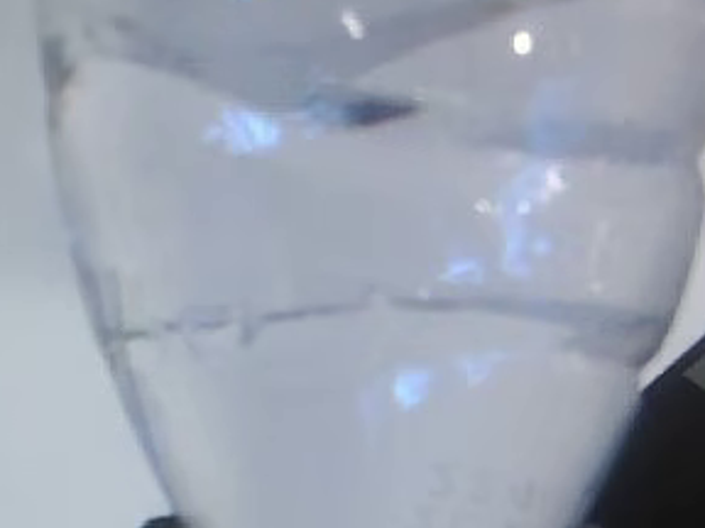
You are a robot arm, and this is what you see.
Would you say the point at 15,377 sits under 0.1 metres away from the camera? Return a boolean.
false
Where along the depth axis is the point at 15,304, counting from the camera? Tell me briefly.
0.339 metres from the camera.
Distance from camera to the point at 116,429: does it exceed 0.2 metres? Return a boolean.
true
Tell me how far into the scene the point at 6,143 sits, measured from the camera. Tell me briefly.
Roughly 0.340 metres.
Give me the range from the camera to the point at 118,490. Tell me briefly.
Depth: 0.342 metres.
For this photo, is the point at 28,121 or the point at 698,433 closer to the camera? Tell me briefly.
The nearer one is the point at 28,121.
